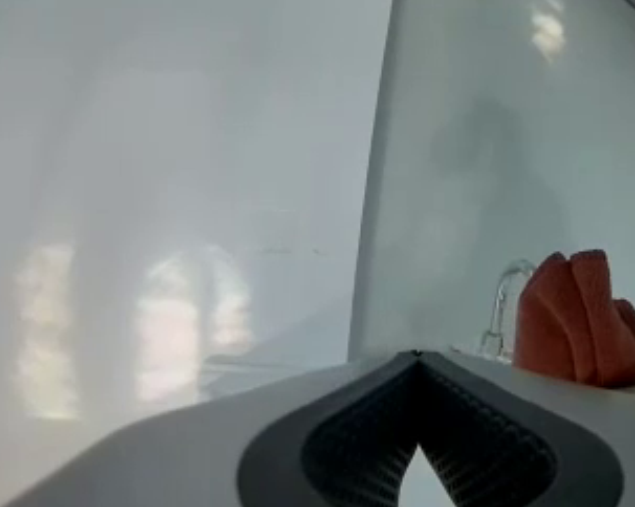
Operator: depth from camera for the spot at pixel (265,361)
Answer in a sentence.
Robot: From the viewpoint of this photo, the spot at pixel (265,361) is 54.4 centimetres away.
Operator: Please report the distance between the lens and the spot at pixel (524,170). Answer in a sentence.
Robot: The depth of the spot at pixel (524,170) is 78.0 centimetres.
Operator: Camera-wise, the spot at pixel (457,237) or the spot at pixel (120,149), which is closer? Answer in a sentence.
Robot: When the spot at pixel (457,237) and the spot at pixel (120,149) are compared by distance to the camera, the closer is the spot at pixel (120,149).
Operator: does the spot at pixel (585,193) sit further than 37 centimetres away from the lens
Robot: Yep.
Operator: I'm checking: the spot at pixel (518,13) further than 200 centimetres from the camera?
Robot: Nope.
Operator: How much distance lies between the spot at pixel (524,170) and the spot at pixel (585,193), point to point? Answer in a sentence.
Robot: The estimated distance from the spot at pixel (585,193) to the spot at pixel (524,170) is 32.7 centimetres.
